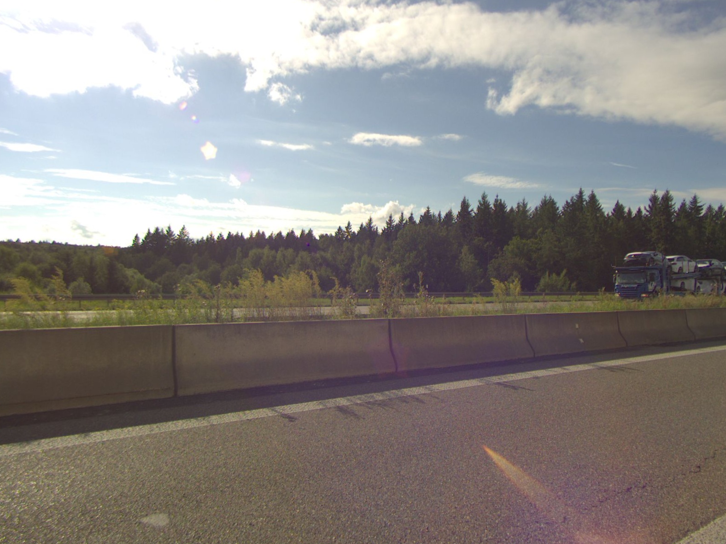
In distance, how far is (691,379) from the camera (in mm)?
7179

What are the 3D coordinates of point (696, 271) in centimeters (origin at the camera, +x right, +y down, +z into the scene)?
(2804, -2, 3983)

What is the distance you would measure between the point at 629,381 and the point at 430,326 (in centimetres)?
311

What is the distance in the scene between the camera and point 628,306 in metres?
12.1

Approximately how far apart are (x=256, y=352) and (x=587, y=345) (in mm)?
7834

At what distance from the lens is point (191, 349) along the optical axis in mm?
5888

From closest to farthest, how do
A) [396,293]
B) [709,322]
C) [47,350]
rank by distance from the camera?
[47,350], [396,293], [709,322]

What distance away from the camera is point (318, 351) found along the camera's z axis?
22.8 feet

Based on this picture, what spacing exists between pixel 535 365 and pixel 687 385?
6.81 ft

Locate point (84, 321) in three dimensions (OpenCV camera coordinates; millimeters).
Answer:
(-3871, 665, 6086)

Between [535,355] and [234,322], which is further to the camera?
[535,355]

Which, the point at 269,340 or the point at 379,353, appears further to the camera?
the point at 379,353

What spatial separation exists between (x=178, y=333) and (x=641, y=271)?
40.8 meters

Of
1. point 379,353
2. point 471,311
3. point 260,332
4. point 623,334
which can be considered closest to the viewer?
point 260,332

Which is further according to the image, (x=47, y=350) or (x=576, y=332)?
(x=576, y=332)

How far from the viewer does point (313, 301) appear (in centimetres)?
760

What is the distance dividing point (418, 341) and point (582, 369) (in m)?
2.78

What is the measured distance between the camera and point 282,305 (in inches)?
289

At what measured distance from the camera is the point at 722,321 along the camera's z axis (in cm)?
1487

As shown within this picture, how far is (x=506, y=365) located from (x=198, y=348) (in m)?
5.05

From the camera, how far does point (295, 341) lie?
6767 mm

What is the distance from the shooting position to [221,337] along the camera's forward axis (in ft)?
20.1

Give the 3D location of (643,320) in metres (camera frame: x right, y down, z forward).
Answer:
(7.42, 1.24, 12.44)
